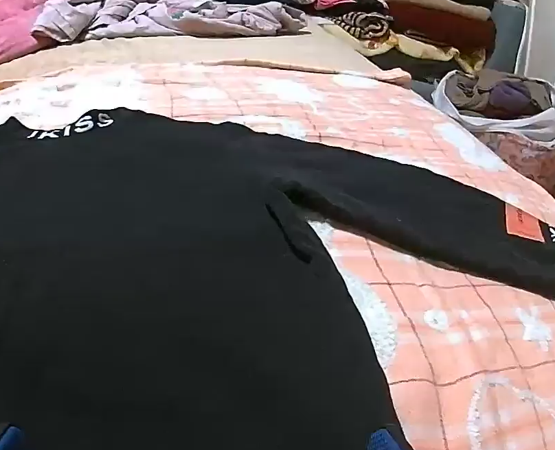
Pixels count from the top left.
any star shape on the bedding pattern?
Yes, a white one.

What's the z-distance of the spot at pixel <129, 99> from the camera? Reply in plain English.
From the look of it, the spot at pixel <129, 99> is 524 mm from the camera.

How far from the camera would you say the peach checked blanket near <510, 357> is? Reply in plain English.
In camera coordinates, the peach checked blanket near <510, 357> has a depth of 235 mm.

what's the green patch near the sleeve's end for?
The patch near the sleeve's end is orange-red, not green, and I can't tell what it's for.

Please determine how far apart the peach checked blanket near <510, 357> and the spot at pixel <182, 261> are. Reply in plain English.
Going straight from the peach checked blanket near <510, 357> to the spot at pixel <182, 261> covers 220 mm.

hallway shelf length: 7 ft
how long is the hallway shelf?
The hallway shelf is 7 ft long.

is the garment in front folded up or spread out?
It's spread out flat with a sleeve extended to the right.

